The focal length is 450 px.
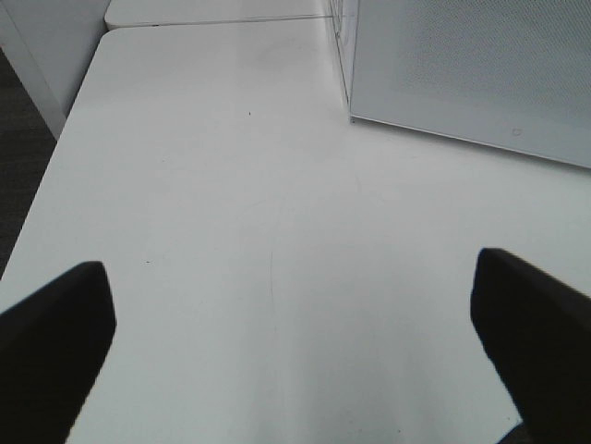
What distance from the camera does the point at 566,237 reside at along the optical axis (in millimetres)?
426

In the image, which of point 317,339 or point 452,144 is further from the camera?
point 452,144

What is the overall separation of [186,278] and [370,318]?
0.546 ft

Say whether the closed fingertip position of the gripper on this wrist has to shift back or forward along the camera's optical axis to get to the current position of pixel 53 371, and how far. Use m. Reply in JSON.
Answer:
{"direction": "back", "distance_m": 0.027}

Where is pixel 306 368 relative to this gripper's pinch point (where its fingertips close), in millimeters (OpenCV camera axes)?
(10, 98, 237)

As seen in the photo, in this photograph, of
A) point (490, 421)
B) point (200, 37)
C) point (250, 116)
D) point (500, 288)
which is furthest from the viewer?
point (200, 37)

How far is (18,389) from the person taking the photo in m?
0.082

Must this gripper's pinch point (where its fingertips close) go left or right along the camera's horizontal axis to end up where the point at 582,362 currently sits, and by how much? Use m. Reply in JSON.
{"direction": "right", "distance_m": 0.052}

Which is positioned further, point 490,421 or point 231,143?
point 231,143

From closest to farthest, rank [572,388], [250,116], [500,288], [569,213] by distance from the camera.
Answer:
[572,388], [500,288], [569,213], [250,116]

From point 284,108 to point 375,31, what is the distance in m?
0.165

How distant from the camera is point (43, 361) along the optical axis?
0.091m

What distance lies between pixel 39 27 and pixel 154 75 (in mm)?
141

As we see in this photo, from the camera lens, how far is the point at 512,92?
0.435m

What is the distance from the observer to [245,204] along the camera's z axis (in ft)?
1.530

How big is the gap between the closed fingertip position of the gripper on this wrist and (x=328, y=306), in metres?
0.278

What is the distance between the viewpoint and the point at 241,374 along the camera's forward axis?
357 millimetres

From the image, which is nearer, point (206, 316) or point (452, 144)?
point (206, 316)

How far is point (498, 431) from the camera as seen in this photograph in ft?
1.066

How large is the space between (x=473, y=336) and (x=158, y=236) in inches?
11.65

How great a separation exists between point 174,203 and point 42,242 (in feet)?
0.421

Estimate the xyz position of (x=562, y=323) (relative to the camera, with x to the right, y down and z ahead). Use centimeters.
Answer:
(5.1, 2.3, 8.8)

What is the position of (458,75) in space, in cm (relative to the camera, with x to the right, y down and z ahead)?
(15.8, -12.1, 44.0)

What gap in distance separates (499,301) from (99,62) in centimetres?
65.9

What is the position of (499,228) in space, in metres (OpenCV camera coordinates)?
(0.195, 0.026, 0.436)

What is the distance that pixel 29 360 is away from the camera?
86 millimetres

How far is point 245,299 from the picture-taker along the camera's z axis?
398mm
